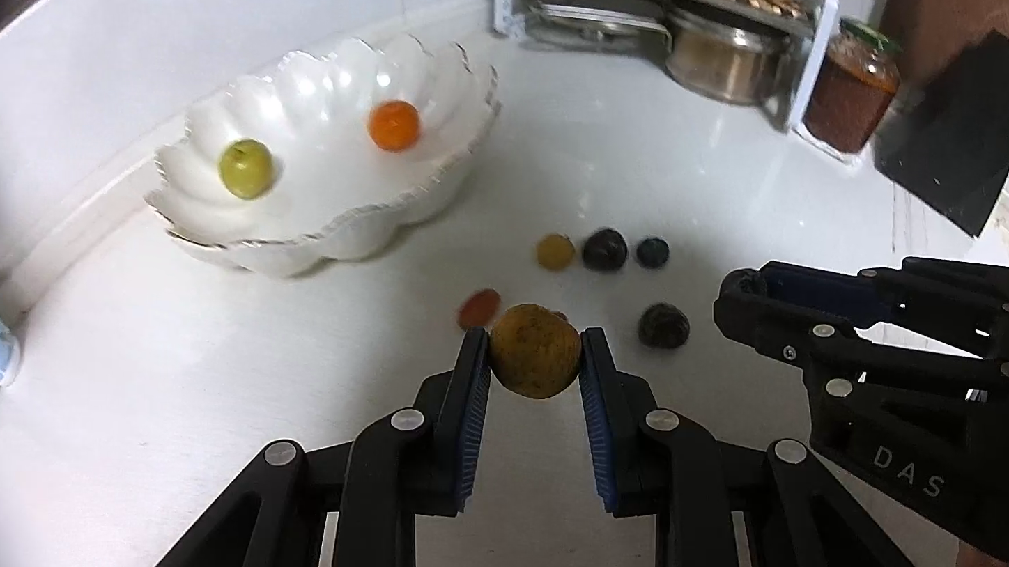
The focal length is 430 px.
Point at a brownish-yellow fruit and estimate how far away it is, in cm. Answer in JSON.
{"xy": [535, 349], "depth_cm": 10.7}
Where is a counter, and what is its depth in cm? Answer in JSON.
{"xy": [191, 384], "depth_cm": 19.0}
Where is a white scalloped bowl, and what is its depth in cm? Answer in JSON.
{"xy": [426, 193], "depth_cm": 23.6}
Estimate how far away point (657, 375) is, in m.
0.220
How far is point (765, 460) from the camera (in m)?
0.064
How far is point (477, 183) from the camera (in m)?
0.331
